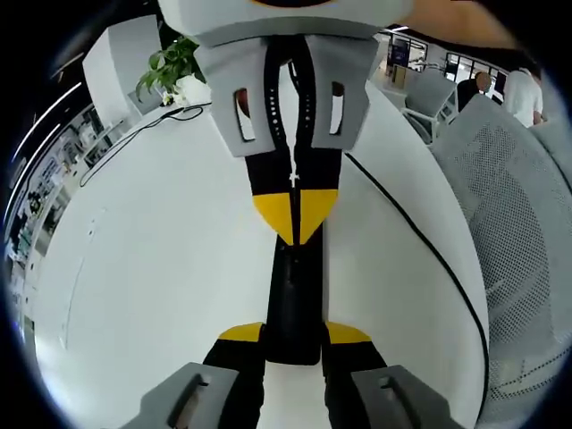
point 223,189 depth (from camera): 21.4 centimetres
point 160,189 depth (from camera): 23.0 centimetres
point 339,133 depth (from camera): 8.4 centimetres
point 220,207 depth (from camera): 19.7 centimetres
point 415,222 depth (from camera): 17.0 centimetres
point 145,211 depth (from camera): 20.9 centimetres
